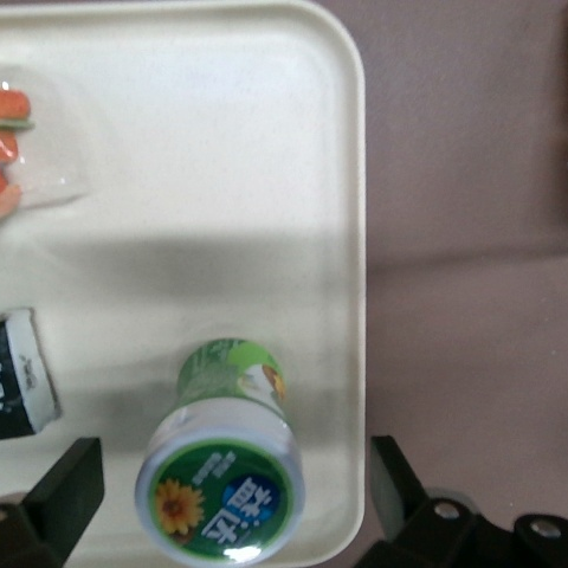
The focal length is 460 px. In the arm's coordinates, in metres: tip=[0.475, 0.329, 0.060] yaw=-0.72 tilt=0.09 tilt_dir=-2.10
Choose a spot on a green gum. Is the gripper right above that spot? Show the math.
Green gum: pixel (225, 469)
Going straight down, the gripper lands at: (240, 441)
Gap right in the image ≈ -0.004 m
Gap up in the image ≈ -0.001 m
Image right, in the arm's axes = (cos(yaw), sin(yaw)) = (cos(-0.72), sin(-0.72)) = (0.752, -0.659)
Image up, in the arm's axes = (-sin(yaw), cos(yaw)) = (0.659, 0.752)
Move = gap right × image right + gap up × image up = -0.004 × (0.752, -0.659) + (-0.001) × (0.659, 0.752) = (-0.004, 0.002) m
Target = tip + move = (0.475, 0.329) + (-0.004, 0.002) = (0.471, 0.331) m
Length of the move = √((-0.004)² + 0.002²) = 0.004 m
Lined up (within 0.02 m)? 0.004 < 0.02, so yes
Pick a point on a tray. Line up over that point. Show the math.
Tray: pixel (240, 142)
Going straight down, the gripper lands at: (240, 441)
Gap right in the image ≈ 0.000 m
Gap up in the image ≈ 0.103 m
Image right, in the arm's axes = (cos(yaw), sin(yaw)) = (cos(-0.72), sin(-0.72)) = (0.752, -0.659)
Image up, in the arm's axes = (-sin(yaw), cos(yaw)) = (0.659, 0.752)
Move = gap right × image right + gap up × image up = 0.000 × (0.752, -0.659) + 0.103 × (0.659, 0.752) = (0.068, 0.077) m
Target = tip + move = (0.475, 0.329) + (0.068, 0.077) = (0.543, 0.406) m
Length of the move = √(0.068² + 0.077²) = 0.103 m
Lined up to begin with (within 0.02 m)? 0.103 ≥ 0.02, so no
